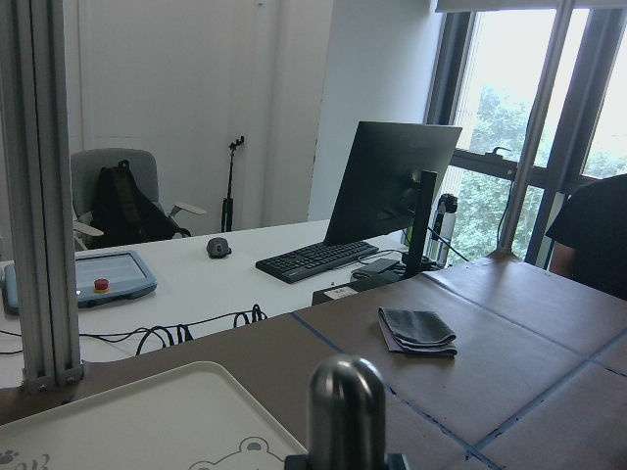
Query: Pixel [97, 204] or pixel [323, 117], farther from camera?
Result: pixel [323, 117]
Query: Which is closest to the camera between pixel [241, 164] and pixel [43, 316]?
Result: pixel [43, 316]
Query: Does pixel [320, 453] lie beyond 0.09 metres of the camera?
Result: yes
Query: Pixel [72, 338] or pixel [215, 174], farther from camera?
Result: pixel [215, 174]
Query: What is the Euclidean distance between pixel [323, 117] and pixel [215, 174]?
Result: 0.88 metres
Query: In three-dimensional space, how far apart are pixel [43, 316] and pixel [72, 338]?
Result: 0.05 metres
